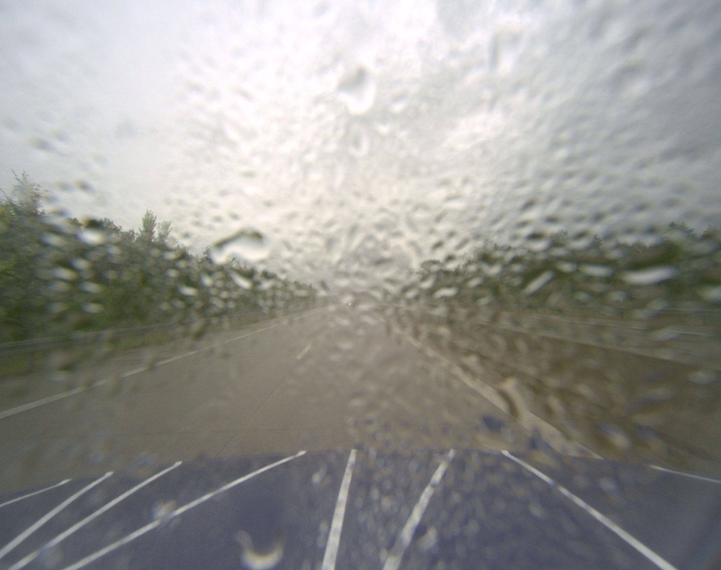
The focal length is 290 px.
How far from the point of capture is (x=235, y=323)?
72.4ft

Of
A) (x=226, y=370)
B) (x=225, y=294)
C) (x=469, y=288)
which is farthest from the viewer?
(x=469, y=288)

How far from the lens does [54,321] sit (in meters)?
11.6

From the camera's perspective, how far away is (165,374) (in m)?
6.78

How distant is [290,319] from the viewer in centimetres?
2634

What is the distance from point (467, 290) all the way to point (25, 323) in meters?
49.6

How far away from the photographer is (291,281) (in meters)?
47.3

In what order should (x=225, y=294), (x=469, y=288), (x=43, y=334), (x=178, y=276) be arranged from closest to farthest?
1. (x=43, y=334)
2. (x=178, y=276)
3. (x=225, y=294)
4. (x=469, y=288)

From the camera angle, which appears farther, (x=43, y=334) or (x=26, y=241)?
(x=43, y=334)

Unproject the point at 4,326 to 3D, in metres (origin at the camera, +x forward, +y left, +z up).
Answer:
(9.31, 11.68, -1.37)

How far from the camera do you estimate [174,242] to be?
18248 millimetres

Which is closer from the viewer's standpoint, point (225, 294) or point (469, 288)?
point (225, 294)

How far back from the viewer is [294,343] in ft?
36.9

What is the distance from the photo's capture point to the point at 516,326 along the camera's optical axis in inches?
644

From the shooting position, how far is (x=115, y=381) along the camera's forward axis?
6.49 meters

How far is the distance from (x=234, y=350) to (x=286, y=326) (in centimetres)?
899

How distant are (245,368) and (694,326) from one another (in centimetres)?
1943

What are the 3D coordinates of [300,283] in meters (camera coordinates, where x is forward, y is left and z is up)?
(61.99, 12.76, 0.31)

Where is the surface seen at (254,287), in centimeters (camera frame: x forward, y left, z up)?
(3509, 1285, -35)

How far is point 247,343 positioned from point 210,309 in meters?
12.3

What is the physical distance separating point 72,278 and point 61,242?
56.0 inches

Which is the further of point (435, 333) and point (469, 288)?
point (469, 288)

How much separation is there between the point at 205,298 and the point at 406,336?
1651 cm
